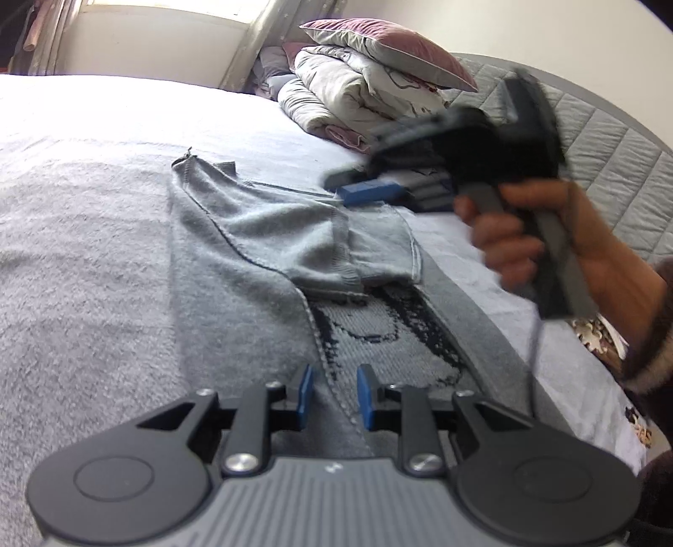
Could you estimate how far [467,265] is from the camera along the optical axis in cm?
45.8

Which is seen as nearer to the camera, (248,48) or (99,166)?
(99,166)

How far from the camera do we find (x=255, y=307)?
0.627ft

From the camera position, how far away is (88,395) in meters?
0.11

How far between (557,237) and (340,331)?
162mm

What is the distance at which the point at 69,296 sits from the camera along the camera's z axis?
138mm

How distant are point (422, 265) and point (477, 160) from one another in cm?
17.8

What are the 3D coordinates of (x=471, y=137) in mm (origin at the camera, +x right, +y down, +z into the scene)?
(86, -98, 163)

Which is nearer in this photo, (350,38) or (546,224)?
(546,224)

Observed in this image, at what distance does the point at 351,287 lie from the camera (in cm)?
25.3

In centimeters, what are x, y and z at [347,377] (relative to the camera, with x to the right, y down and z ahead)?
(0.8, 4.8, 18.1)

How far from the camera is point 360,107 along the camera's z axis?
2.588ft

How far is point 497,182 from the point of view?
0.19 metres

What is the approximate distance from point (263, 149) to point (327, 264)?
375 millimetres

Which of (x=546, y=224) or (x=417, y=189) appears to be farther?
(x=417, y=189)

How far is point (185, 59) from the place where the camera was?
5.231 ft

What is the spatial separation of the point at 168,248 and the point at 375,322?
167 millimetres

